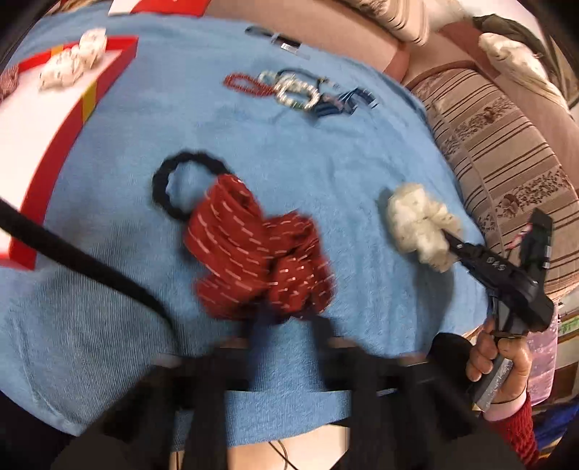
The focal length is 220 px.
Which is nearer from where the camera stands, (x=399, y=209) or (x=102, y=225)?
(x=102, y=225)

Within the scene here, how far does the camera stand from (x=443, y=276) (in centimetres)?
24.4

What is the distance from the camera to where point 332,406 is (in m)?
0.128

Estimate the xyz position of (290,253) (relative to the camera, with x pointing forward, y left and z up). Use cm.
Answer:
(12.3, -0.1, -0.6)

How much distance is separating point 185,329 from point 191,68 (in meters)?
0.262

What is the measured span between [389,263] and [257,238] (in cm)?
14.5

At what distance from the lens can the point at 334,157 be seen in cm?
22.3

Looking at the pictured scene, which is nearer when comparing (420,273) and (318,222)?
(318,222)

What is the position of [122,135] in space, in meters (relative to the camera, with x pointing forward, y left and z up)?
(0.121, 0.127, 0.083)

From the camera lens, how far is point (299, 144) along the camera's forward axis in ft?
0.670

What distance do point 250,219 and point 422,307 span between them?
20.8cm

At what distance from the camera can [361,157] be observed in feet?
0.822

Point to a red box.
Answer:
(53, 152)

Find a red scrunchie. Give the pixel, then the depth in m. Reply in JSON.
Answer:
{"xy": [252, 250], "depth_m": 0.109}

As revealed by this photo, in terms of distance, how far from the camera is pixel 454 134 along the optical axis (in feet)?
1.463

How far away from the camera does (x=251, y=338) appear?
83mm

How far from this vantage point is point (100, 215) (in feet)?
0.323

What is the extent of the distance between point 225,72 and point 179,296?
0.811 feet

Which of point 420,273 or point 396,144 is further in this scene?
point 396,144
